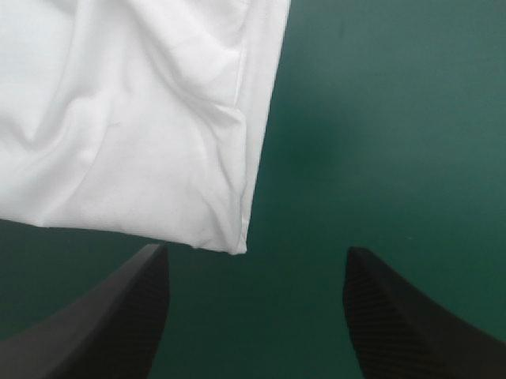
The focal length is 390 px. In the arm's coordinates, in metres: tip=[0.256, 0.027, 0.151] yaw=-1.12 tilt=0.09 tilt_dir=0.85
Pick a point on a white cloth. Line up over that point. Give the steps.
White cloth: at (134, 100)
Spot straight below the gripper: (260, 192)
Error right in the picture ≈ -0.058 m
Error up in the picture ≈ 0.045 m
Picture right, in the arm's axes = (cos(yaw), sin(yaw)) = (cos(-1.12), sin(-1.12)) = (0.436, -0.900)
Picture up, in the arm's axes = (-sin(yaw), cos(yaw)) = (0.900, 0.436)
Move = error right × picture right + error up × picture up = -0.058 × (0.436, -0.900) + 0.045 × (0.900, 0.436) = (0.015, 0.072) m
New position = tip + move = (0.256, 0.027) + (0.015, 0.072) = (0.271, 0.099) m
Length of the move = √(0.015² + 0.072²) = 0.074 m
Lined up to begin with (within 0.02 m)? 0.074 ≥ 0.02, so no
